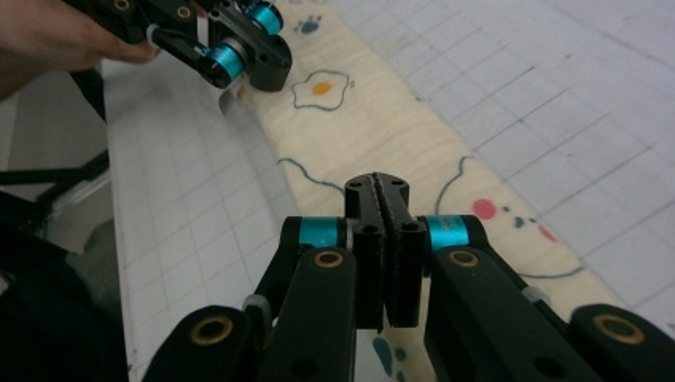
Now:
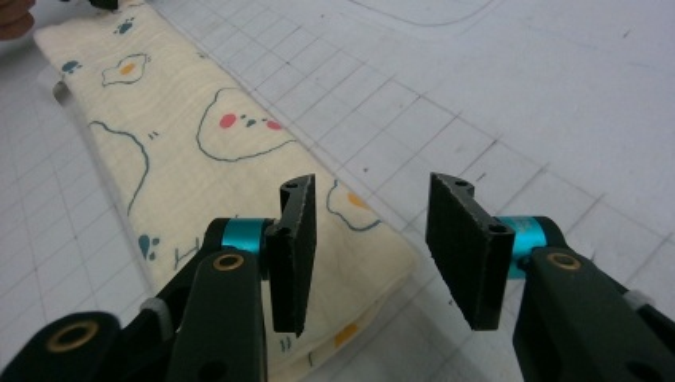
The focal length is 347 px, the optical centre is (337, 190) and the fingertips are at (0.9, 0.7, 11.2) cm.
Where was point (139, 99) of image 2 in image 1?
[341, 137]
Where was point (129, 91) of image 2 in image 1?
[328, 122]
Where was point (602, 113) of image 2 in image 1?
out of view
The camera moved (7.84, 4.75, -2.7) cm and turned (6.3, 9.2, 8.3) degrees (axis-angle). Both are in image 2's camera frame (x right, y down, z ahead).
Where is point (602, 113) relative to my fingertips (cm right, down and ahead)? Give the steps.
Match in image 1: out of view, so can't triangulate
Depth ≈ 12.4 cm
Right of the camera = (x − centre x) × depth / focal length = (602 − 337) × 12.4 / 347 = 9.5 cm
Down from the camera = (y − centre y) × depth / focal length = (113 − 190) × 12.4 / 347 = -2.8 cm
From the fingertips = (right, down, depth) − fingertips = (9.5, -2.8, 12.4) − (0.9, 0.7, 11.2) = (8.6, -3.5, 1.2) cm
Between the fingers? no
